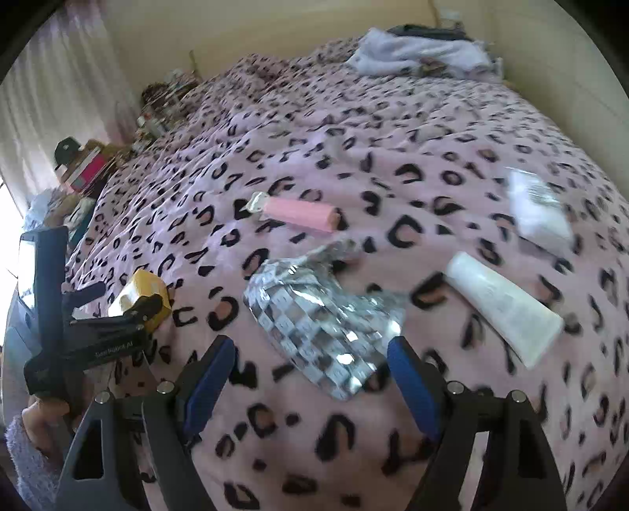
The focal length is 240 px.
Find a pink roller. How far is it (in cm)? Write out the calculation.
Pixel: (301, 214)
Edges: (290, 224), (295, 199)
Size in pixels = sqrt((295 - 290)**2 + (224 - 199)**2) = 25 px
Physical size ~ 2.7 cm
Distance from the camera = focal length * physical size / size in pixels = 240 * 2.7 / 25 = 25.9 cm
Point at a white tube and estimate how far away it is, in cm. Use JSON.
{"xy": [501, 305], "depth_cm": 12.9}
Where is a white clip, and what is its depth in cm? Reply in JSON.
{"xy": [258, 203], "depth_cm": 26.6}
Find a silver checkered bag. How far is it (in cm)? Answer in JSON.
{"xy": [315, 315], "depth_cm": 15.4}
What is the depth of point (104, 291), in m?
0.23
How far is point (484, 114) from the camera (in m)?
0.32
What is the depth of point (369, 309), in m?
0.16
